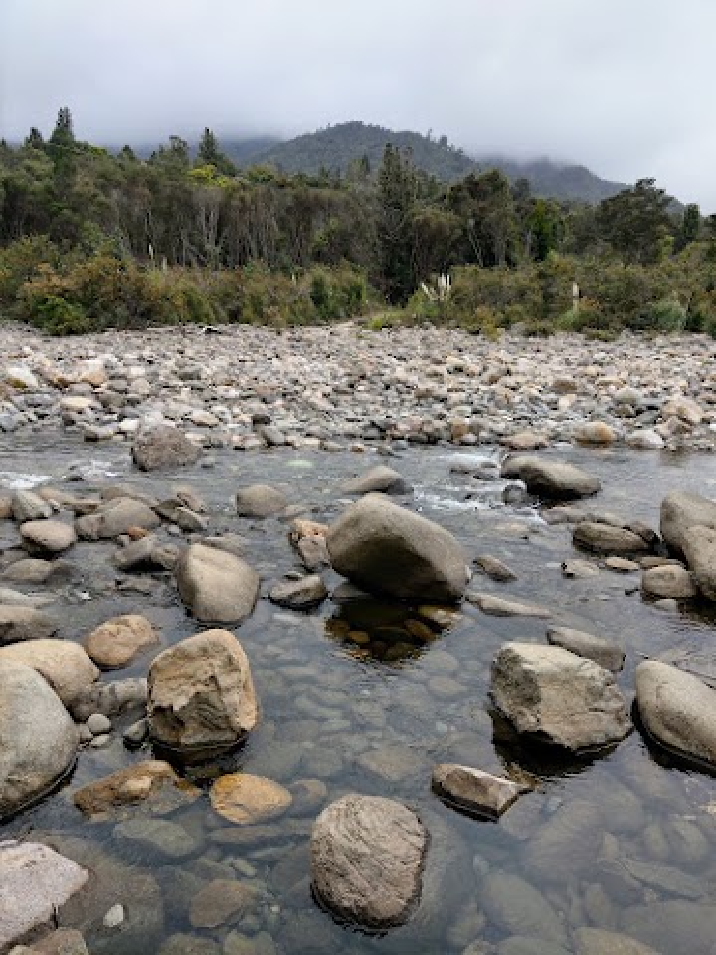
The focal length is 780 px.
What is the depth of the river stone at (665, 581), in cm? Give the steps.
Opposite edges: (641, 581), (693, 581)
Real size ≈ 34.2 cm
Size in the image = 693 - 641 = 52 px
Distance from the camera = focal length × real size / size in the image = 780 × 34.2 / 52 = 513.0 cm
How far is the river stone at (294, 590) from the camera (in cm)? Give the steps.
Opposite edges: (269, 600), (327, 589)
Real size ≈ 37.2 cm
Size in the image = √((327 - 269)² + (600 - 589)²) = 59 px
Distance from the camera = focal length × real size / size in the image = 780 × 37.2 / 59 = 491.8 cm
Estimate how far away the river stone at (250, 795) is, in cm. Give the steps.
Opposite edges: (210, 803), (289, 790)
Real size ≈ 32.4 cm
Size in the image = √((289 - 210)² + (803 - 790)²) = 80 px
Distance from the camera = focal length × real size / size in the image = 780 × 32.4 / 80 = 315.9 cm
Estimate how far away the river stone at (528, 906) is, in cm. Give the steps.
Opposite edges: (481, 885), (565, 936)
Real size ≈ 33.7 cm
Size in the image = √((565 - 481)² + (936 - 885)²) = 98 px
Distance from the camera = focal length × real size / size in the image = 780 × 33.7 / 98 = 268.2 cm
